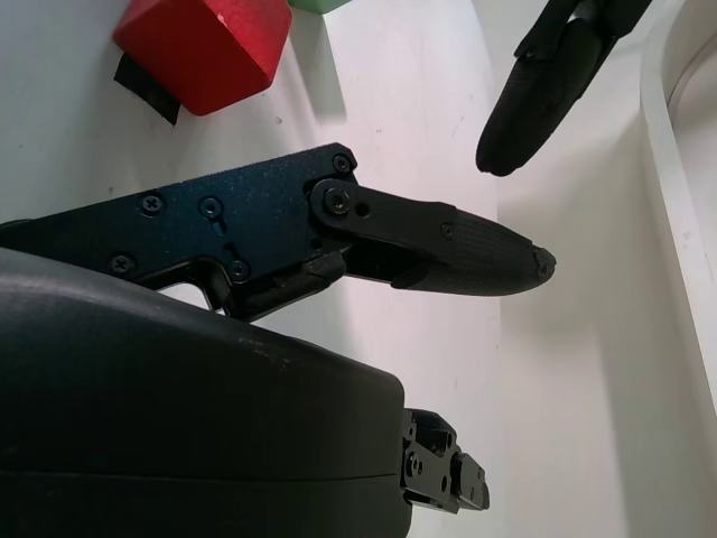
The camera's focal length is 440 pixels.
Tell me the distance between the camera and the red block @ (206,50).

16.5 cm.

What's the z-distance of the spot at pixel (304,414) from the camera?

7.2 cm.

Which has the larger depth value, the spot at pixel (160,175) or the spot at pixel (631,195)?

The spot at pixel (631,195).

Give the 3D distance separating the spot at pixel (160,175) and the red block @ (206,50).

5.2 cm.

What's the as-the-crow-flies distance from the spot at pixel (474,150) to the spot at pixel (304,414)?

49.1 cm.

What distance is the spot at pixel (474,150) from the camera at?

51.5 cm.

I'd like the distance from the camera to the spot at pixel (291,36).

26.3 cm.

